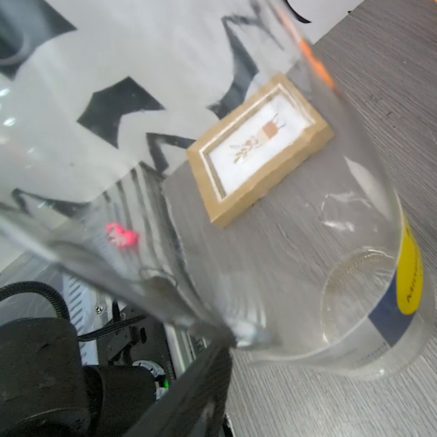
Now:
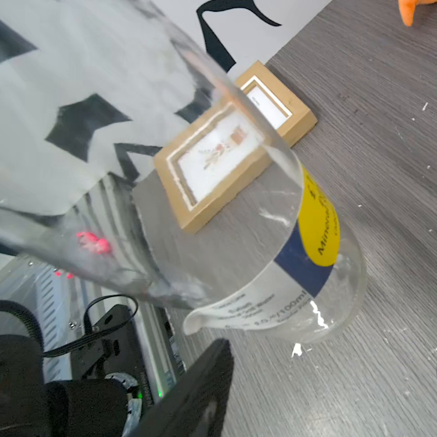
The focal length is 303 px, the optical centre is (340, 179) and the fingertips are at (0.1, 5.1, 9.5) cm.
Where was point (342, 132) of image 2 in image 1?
[374, 134]
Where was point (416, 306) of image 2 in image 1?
out of view
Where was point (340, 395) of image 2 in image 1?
[370, 399]
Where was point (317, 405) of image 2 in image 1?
[346, 408]
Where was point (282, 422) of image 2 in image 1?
[310, 422]
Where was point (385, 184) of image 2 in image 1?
[419, 189]
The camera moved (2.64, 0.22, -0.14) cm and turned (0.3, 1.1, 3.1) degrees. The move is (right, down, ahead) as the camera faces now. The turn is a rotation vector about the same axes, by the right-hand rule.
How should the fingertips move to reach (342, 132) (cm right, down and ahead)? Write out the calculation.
In image 1: (374, 134)
Lens distortion: small
Without the rotation = (374, 134) rotated by (-0.3, -1.1, -3.1) degrees = (366, 134)
Parallax in x = 366 − 342 = 24 px
Pixels from centre = 366 − 340 = 26 px
Depth = (focal length × move right − pixels from centre × move ahead) ÷ parallax = (303 × 2.64 − 26 × (-0.14)) ÷ 24 = (799.92 − (-3.64)) ÷ 24 = 803.56 ÷ 24 = 33.5 cm
Right of the camera ≈ 0.3 cm
Down from the camera ≈ -4.8 cm
From the fingertips = (right, down, depth) − fingertips = (0.3, -4.8, 33.5) − (0.1, 5.1, 9.5) = (0.2, -9.9, 24.0) cm
If I closed now, would that point be between the fingertips? no
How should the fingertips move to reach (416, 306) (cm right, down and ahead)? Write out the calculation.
In image 1: out of view, so can't triangulate
Estimated depth ≈ 23.1 cm
Right of the camera ≈ 5.9 cm
Down from the camera ≈ 9.1 cm
From the fingertips = (right, down, depth) − fingertips = (5.9, 9.1, 23.1) − (0.1, 5.1, 9.5) = (5.8, 4.0, 13.6) cm
If I closed now, would that point be between the fingertips? no
